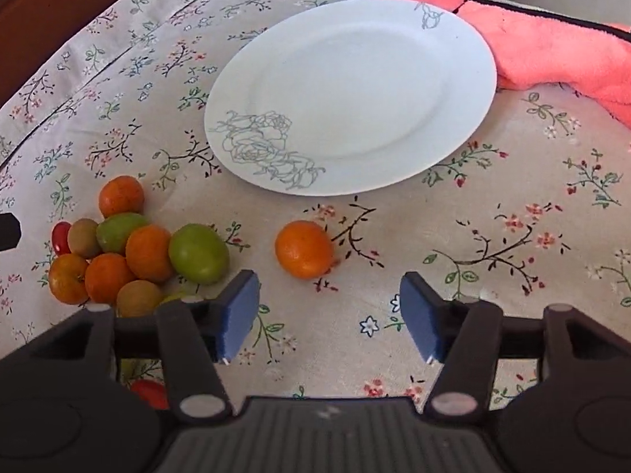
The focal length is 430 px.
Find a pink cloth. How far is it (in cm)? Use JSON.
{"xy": [609, 64], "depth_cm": 22.6}
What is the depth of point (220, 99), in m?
0.308
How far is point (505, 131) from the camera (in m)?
0.256
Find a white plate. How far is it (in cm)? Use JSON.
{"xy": [357, 95], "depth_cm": 29.1}
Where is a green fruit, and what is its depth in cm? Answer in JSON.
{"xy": [197, 250], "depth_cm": 21.1}
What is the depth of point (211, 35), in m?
0.398
